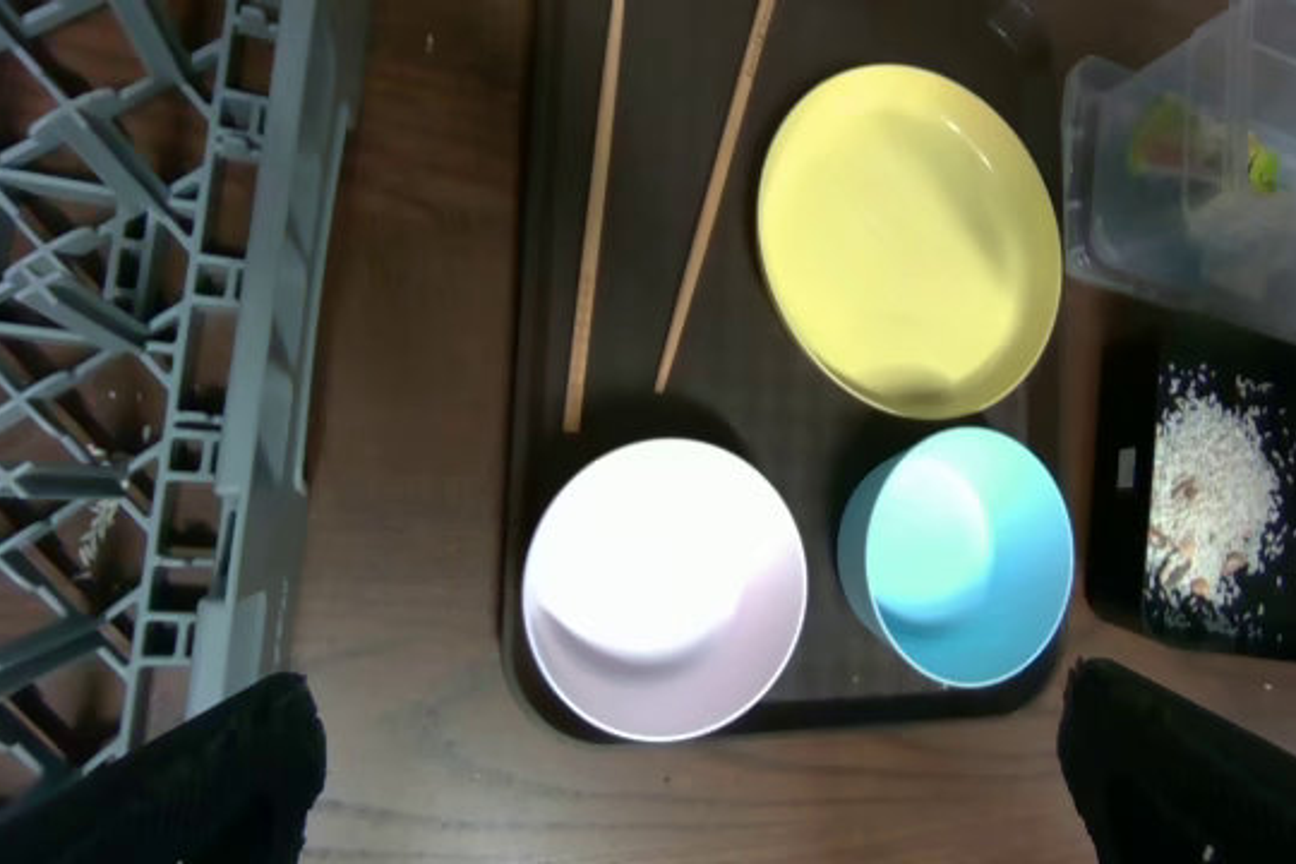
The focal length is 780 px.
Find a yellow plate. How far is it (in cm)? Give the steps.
Location: (908, 238)
Endpoints: (852, 71), (967, 414)
Span in pixels = √((967 - 852)² + (414 - 71)²) = 362 px
Actual span ≈ 18.8 cm
Depth = focal length · actual span / span in pixels = 780 · 18.8 / 362 = 40.5 cm
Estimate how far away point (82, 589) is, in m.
0.283
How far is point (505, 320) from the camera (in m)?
0.345
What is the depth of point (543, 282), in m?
0.348
